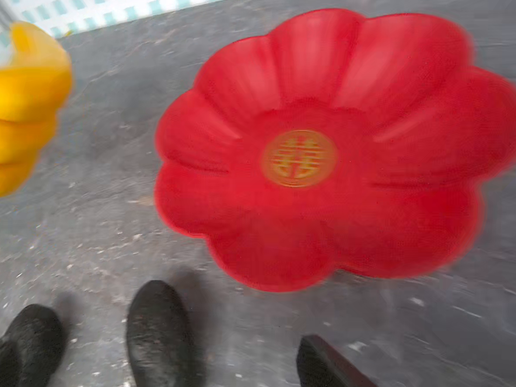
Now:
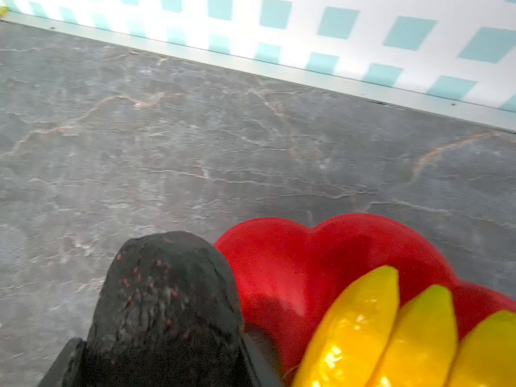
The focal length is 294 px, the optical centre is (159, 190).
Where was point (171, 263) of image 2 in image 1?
moved
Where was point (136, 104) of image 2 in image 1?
[156, 42]
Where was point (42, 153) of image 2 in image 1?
[96, 90]
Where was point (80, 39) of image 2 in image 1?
[117, 24]
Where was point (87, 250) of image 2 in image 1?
[127, 127]
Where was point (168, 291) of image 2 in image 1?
moved
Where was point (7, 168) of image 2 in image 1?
[74, 105]
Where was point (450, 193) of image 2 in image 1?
[391, 3]
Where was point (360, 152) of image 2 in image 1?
[319, 6]
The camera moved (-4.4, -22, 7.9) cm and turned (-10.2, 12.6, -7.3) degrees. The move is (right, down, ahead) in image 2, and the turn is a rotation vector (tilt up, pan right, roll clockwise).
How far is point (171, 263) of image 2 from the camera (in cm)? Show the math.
Match in image 1: it moved, so can't triangulate
Depth ≈ 8.1 cm
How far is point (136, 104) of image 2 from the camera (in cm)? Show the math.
Match in image 1: (156, 42)
Lens distortion: small, but non-square pixels can throw off triangulation
Depth ≈ 34.9 cm
